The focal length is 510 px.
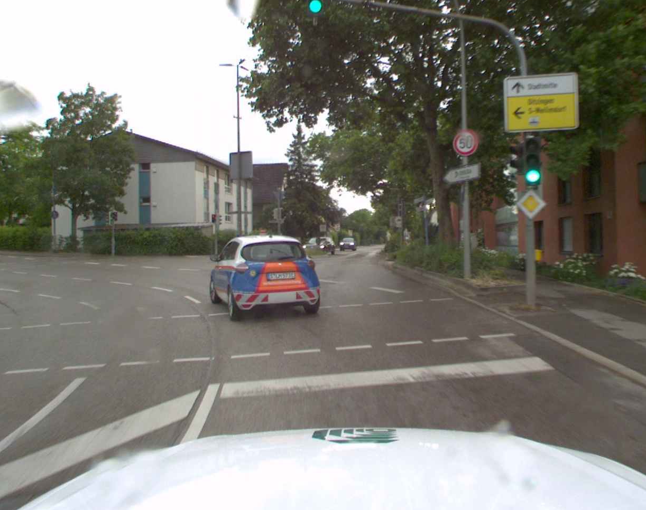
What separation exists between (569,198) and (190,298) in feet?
56.3

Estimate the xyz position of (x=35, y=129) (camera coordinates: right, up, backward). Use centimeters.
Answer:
(-3497, 1521, -6380)

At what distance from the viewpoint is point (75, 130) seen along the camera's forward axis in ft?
124

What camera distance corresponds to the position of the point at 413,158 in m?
20.3

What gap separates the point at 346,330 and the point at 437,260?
7.48 m

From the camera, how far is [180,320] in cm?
979

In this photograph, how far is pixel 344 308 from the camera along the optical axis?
10.1 metres

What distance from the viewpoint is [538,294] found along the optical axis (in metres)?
10.7

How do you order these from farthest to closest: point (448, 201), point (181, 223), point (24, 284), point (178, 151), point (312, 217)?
point (312, 217) > point (178, 151) > point (181, 223) > point (448, 201) > point (24, 284)

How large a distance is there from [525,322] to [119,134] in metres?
39.1

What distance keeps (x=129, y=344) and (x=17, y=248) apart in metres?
40.5

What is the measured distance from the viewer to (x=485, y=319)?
8425 millimetres

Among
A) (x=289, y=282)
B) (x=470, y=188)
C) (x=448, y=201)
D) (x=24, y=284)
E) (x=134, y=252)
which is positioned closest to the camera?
(x=289, y=282)

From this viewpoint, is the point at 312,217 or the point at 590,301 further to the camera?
the point at 312,217

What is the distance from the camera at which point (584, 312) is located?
332 inches

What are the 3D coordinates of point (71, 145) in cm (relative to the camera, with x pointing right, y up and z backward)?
(-1764, 759, -3661)

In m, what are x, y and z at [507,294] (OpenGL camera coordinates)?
(4.02, -0.85, -11.00)

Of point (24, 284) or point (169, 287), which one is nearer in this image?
point (169, 287)

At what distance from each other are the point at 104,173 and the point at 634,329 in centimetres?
4069

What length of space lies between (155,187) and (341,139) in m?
16.2

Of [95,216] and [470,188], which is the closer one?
[470,188]

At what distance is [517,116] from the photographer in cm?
920

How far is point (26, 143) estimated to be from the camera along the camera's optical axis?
6158 cm
